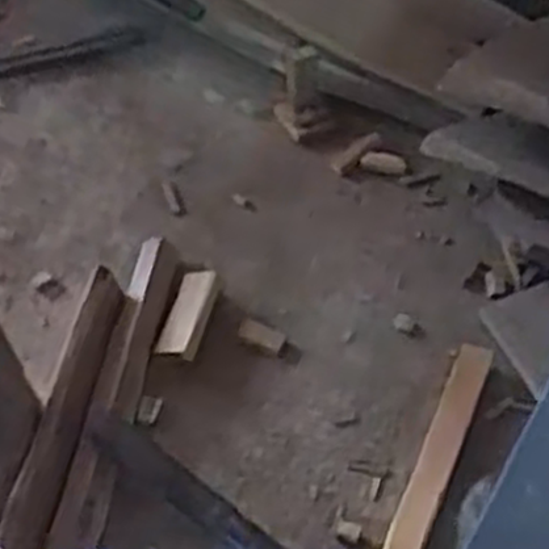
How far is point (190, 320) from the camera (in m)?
1.270
